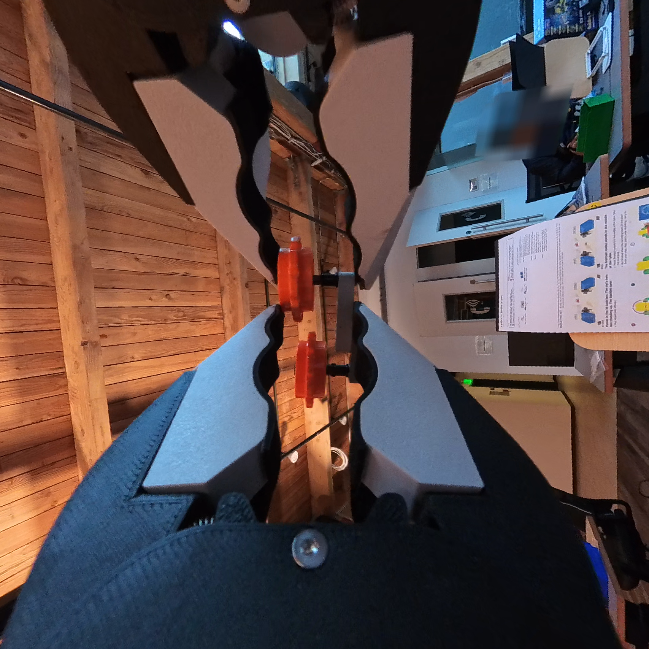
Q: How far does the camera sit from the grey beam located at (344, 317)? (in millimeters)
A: 143
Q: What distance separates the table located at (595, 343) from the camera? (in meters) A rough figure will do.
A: 0.72
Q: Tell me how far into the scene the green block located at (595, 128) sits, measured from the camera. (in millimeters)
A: 1697
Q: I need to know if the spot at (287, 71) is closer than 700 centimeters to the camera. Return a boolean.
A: True
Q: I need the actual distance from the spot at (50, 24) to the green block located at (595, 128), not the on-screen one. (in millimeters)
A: 2934
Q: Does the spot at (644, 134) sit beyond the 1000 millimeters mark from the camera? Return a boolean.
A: True
